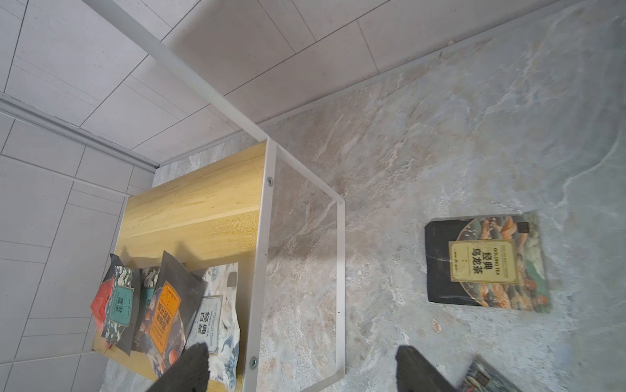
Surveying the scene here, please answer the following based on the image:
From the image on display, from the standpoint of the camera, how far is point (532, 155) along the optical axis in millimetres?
250

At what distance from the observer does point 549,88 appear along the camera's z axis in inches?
10.32

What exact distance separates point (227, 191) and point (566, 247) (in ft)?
0.98

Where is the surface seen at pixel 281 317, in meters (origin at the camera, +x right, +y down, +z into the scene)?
(-0.048, 0.169, 0.344)

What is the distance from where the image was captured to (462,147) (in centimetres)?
28.7

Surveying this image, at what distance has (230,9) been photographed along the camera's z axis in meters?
0.33

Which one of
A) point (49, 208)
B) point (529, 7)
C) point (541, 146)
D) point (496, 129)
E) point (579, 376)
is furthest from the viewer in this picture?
point (49, 208)

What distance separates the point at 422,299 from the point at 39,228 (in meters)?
0.87

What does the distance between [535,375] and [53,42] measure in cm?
74.5

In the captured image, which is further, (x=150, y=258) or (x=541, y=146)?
(x=150, y=258)

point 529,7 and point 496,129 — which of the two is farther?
point 529,7

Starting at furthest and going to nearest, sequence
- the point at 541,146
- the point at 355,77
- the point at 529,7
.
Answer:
the point at 355,77, the point at 529,7, the point at 541,146

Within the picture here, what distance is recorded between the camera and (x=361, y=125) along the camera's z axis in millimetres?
376

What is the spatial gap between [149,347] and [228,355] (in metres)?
0.12

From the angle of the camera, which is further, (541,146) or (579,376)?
(541,146)

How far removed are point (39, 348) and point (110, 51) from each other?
682 mm

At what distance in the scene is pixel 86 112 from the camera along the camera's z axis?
571 millimetres

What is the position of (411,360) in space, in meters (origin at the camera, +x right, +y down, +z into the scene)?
(0.034, 0.053, 0.081)

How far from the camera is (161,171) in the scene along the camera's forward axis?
2.432 feet

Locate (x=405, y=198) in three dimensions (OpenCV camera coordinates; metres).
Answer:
(0.112, 0.005, 0.303)

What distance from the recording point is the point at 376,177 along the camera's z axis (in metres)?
0.33

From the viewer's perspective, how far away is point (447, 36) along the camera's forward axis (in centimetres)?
34.3

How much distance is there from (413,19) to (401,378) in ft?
1.21
